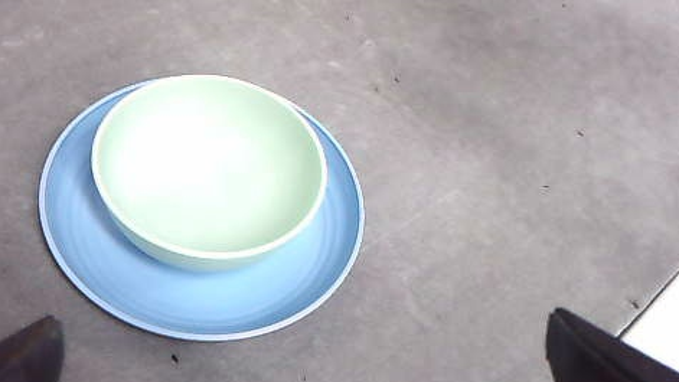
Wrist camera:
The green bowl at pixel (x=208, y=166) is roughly 14 cm across.
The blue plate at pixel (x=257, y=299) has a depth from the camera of 40 cm.
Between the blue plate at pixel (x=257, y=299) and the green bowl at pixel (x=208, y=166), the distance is 10 cm.
